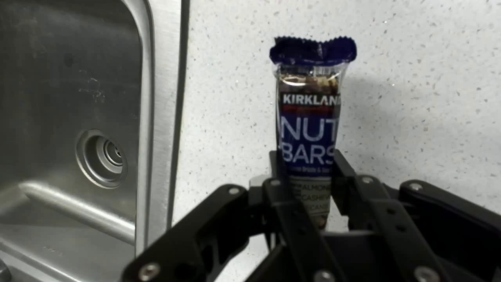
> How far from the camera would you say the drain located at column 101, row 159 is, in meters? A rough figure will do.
About 0.52 m
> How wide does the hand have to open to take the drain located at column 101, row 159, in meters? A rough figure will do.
About 0.11 m
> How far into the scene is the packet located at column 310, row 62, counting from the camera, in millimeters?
About 147 mm
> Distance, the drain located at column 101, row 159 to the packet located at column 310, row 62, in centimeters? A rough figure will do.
About 48 cm
